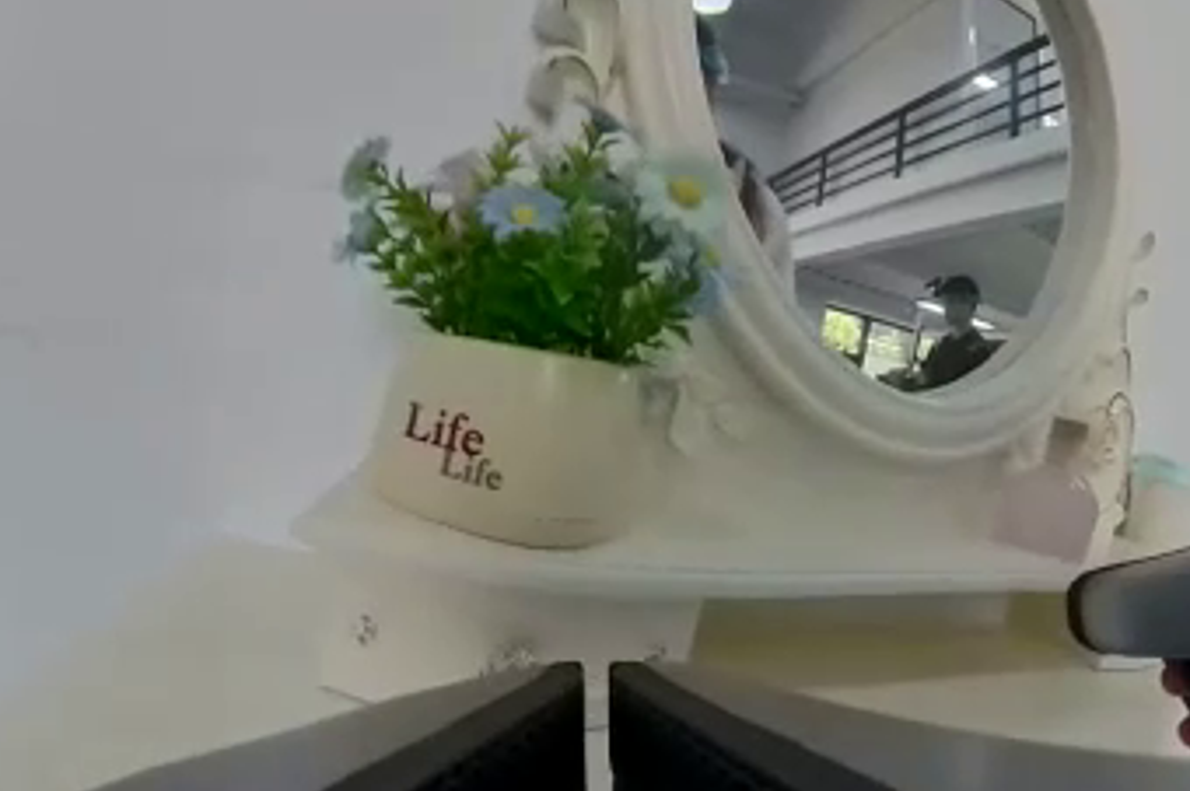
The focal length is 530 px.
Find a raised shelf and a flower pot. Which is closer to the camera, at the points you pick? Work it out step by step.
Raised shelf: at (726, 554), depth ≈ 23.8 cm
Flower pot: at (512, 446), depth ≈ 19.5 cm
Compare the depths: 19.5 < 23.8
Closer to the camera: flower pot
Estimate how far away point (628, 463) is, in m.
0.232
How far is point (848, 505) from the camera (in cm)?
36.8
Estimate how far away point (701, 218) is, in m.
0.166
